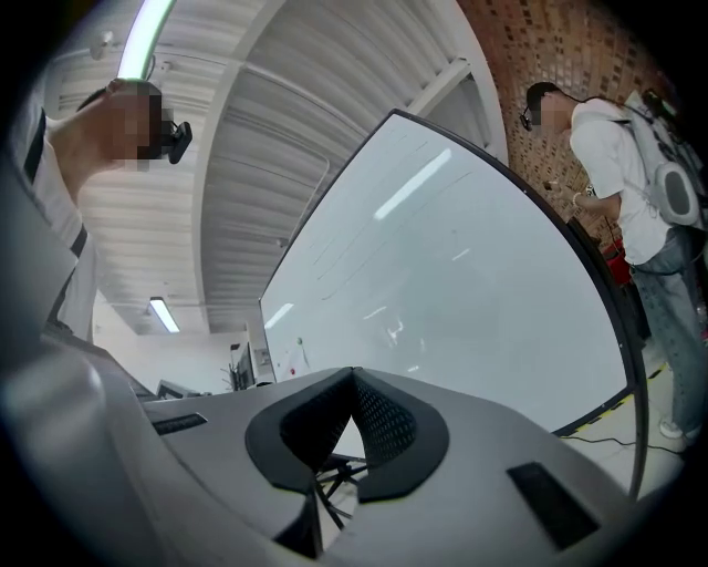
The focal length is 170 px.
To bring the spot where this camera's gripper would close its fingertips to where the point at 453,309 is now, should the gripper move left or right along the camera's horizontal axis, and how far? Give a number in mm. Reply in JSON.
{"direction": "right", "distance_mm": 213}

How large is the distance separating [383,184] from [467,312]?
41.7 centimetres

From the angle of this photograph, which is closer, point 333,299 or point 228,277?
point 333,299

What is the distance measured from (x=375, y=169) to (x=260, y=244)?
2212 mm

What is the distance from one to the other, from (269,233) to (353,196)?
1.97 meters

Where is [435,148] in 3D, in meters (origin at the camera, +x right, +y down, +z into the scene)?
(0.219, -0.351, 0.343)

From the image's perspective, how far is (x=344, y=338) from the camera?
0.51m

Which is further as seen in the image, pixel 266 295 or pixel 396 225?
pixel 266 295

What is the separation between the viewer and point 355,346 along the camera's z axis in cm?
47.9

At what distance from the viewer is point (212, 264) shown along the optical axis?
6.700ft

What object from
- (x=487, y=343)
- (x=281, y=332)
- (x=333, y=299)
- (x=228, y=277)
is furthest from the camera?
(x=228, y=277)

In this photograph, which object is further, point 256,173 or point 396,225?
point 256,173

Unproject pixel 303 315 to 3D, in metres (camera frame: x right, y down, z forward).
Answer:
(-0.206, 0.139, 0.694)

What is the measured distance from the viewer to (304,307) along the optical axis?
2.276 ft

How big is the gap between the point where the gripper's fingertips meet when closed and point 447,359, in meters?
0.30

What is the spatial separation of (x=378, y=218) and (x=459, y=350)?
1.281 feet

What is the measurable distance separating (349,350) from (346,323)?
8.3 cm

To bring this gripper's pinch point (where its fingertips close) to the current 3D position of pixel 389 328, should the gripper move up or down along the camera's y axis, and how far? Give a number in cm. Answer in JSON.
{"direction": "down", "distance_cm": 6.2}

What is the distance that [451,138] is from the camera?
311mm

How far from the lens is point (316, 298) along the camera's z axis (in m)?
0.64

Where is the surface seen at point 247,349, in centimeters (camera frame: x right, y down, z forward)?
(-118.0, 75.5, 163.9)

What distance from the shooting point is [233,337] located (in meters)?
3.26

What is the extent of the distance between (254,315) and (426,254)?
14.021 feet

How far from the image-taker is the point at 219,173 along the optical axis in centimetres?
121.3

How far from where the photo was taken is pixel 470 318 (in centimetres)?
28.2

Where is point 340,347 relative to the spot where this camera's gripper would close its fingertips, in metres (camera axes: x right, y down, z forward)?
(-0.031, 0.157, 0.415)

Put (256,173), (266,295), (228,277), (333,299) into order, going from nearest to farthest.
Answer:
(333,299) < (266,295) < (256,173) < (228,277)
